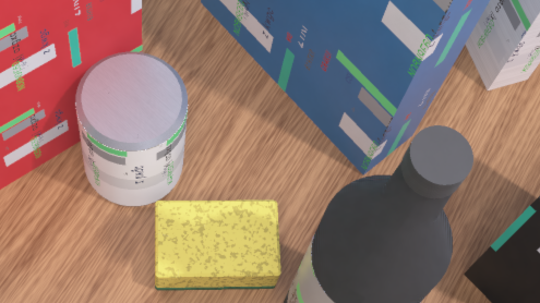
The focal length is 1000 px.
Q1. What's the range from the camera to point [438, 43]? I need it in meters. A rough figure will do.
A1. It's 0.61 m away.

Q2. distance camera the sponge seen at [216, 244]
I need it in meters. A rough figure will do.
A2. It's roughly 0.71 m from the lens.

Q3. I'm checking: point [535, 285] further than 0.4 m from the camera? (yes/no)
A3. yes

Q4. What's the distance to point [337, 286] from the camera position? I need it in meters. A rough figure will do.
A4. 0.56 m or so.

Q5. What's the distance to point [320, 157] from the camera position? I need it in meters. A rough figure will do.
A5. Close to 0.79 m.

Q6. What's farther from the viewpoint: point [16, 17] or point [218, 265]?
A6. Point [218, 265], it's more distant.

Q7. what is distance of point [361, 261] to the camera
I need it in meters. A rough figure will do.
A7. Estimated at 0.54 m.

